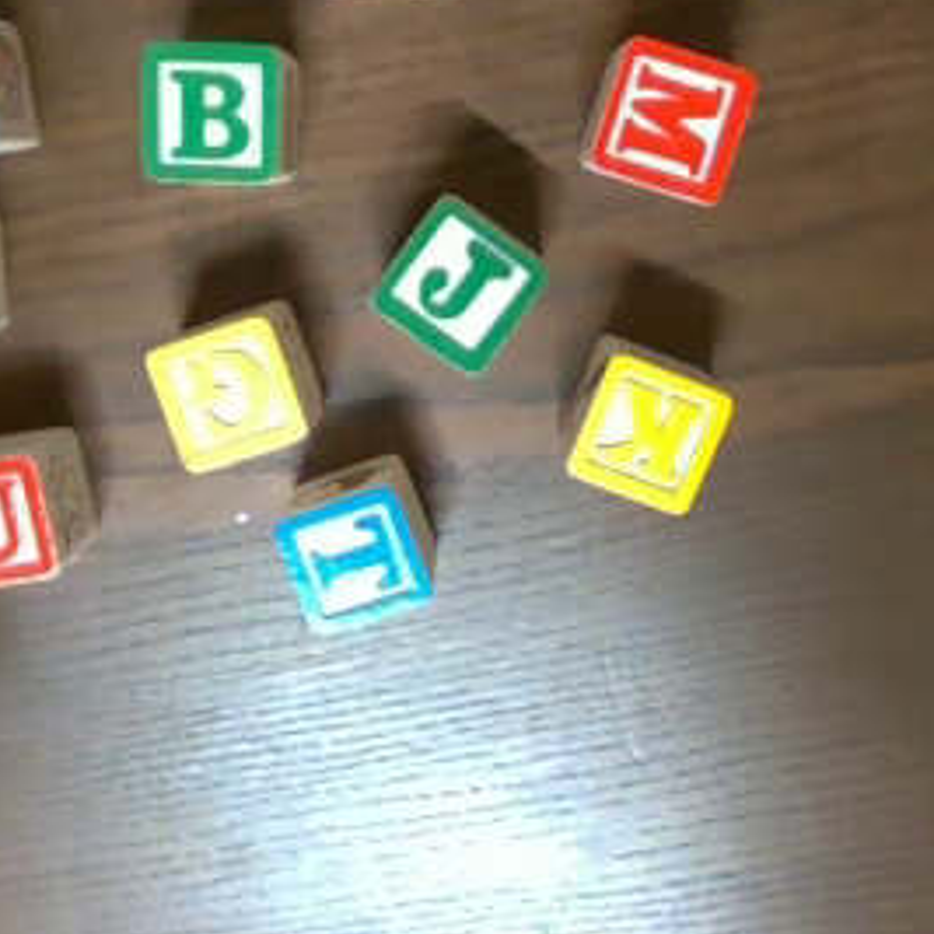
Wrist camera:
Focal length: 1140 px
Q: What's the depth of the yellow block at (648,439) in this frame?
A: 25.9 centimetres
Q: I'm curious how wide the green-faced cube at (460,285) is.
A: 3.0 centimetres
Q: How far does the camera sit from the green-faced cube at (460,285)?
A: 25.5 centimetres
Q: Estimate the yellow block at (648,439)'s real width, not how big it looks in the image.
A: 3.1 centimetres
